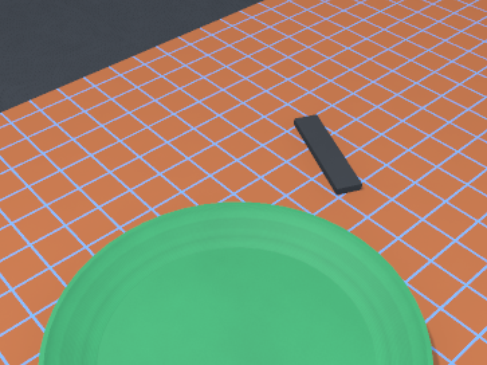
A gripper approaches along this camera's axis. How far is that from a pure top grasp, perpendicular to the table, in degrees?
48
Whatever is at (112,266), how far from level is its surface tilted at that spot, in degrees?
30
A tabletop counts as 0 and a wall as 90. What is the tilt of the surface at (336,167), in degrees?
0
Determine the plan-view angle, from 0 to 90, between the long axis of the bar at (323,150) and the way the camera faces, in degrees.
17
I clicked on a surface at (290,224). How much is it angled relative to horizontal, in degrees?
31
